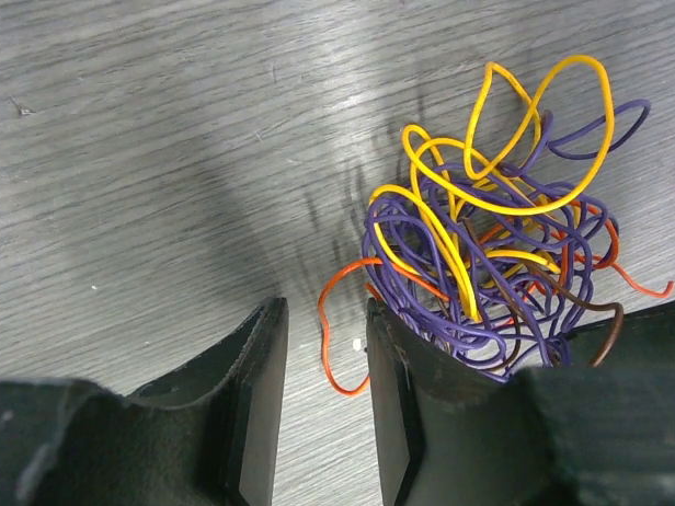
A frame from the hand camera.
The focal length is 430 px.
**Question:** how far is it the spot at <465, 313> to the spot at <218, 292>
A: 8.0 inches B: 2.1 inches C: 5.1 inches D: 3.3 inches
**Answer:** D

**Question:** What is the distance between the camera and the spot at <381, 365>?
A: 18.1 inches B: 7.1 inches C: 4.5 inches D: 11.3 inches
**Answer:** C

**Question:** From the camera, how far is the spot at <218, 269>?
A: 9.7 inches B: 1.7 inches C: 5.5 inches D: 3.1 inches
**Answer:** C

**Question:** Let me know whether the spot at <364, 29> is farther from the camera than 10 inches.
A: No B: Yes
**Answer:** A

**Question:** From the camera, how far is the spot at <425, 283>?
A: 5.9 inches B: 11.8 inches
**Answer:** A

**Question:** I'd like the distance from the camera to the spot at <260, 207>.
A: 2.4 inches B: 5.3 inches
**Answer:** B

